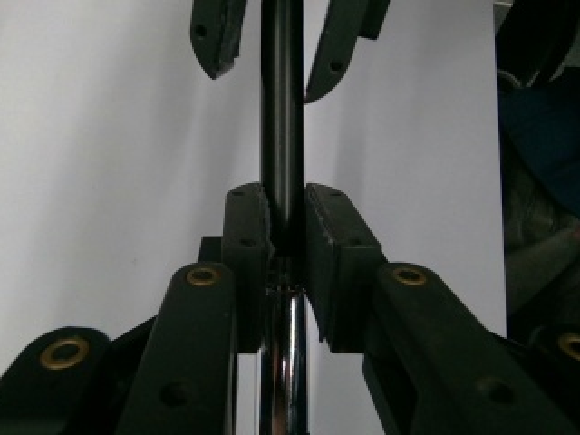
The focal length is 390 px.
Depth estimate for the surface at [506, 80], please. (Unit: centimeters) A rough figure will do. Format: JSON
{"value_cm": 29}
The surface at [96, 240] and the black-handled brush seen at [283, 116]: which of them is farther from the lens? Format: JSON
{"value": "surface at [96, 240]"}
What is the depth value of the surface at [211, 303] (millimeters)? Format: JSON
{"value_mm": 64}
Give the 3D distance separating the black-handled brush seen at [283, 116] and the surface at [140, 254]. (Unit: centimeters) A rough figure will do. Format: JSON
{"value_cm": 10}
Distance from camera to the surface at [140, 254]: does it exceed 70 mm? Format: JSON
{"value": true}
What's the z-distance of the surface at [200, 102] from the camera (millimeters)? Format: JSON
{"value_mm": 190}
